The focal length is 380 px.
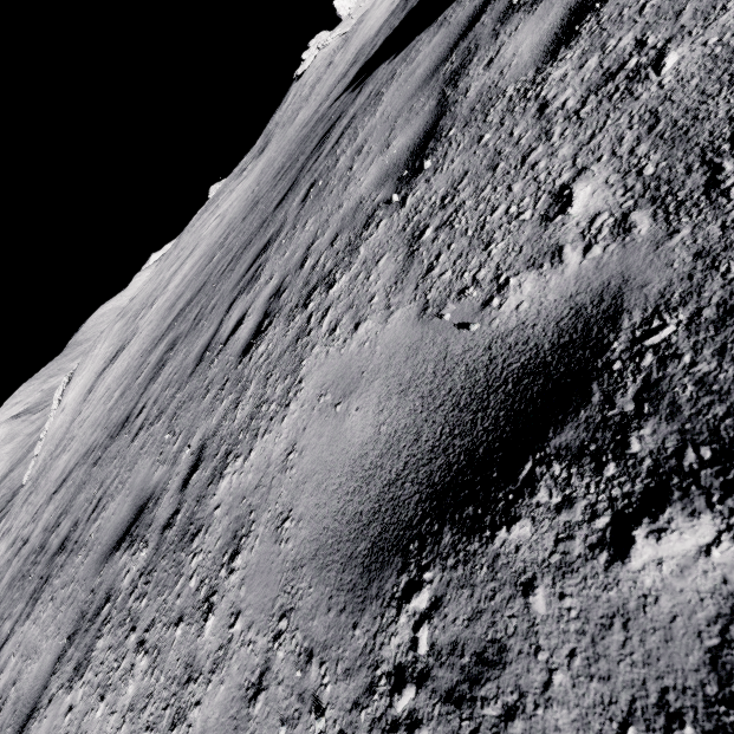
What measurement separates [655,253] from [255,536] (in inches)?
76.6

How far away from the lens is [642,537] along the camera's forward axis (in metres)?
0.75

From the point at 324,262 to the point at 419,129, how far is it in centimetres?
131

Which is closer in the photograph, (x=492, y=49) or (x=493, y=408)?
(x=493, y=408)

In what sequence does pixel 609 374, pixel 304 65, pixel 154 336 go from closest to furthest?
1. pixel 609 374
2. pixel 154 336
3. pixel 304 65

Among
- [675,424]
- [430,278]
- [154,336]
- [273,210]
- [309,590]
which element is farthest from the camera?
[154,336]

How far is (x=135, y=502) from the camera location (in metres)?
4.14

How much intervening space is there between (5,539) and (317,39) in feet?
153

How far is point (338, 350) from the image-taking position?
219 cm

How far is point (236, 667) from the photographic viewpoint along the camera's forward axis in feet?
4.90

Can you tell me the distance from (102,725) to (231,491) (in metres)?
1.41

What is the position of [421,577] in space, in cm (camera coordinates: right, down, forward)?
(15, 59, 108)

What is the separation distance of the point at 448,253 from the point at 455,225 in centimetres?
19

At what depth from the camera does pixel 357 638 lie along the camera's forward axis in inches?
44.7

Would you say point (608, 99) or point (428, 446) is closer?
point (428, 446)

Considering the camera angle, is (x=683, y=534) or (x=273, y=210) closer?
(x=683, y=534)

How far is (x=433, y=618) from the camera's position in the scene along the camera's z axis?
99cm

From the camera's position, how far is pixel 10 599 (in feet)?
25.9

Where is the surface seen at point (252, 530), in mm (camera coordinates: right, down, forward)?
(-583, 827, 1927)

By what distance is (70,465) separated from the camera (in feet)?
41.2

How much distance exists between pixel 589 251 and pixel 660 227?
0.18 m

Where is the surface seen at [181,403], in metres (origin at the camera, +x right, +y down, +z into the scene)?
(-2.41, 0.47, 4.91)

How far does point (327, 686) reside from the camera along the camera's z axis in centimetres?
113
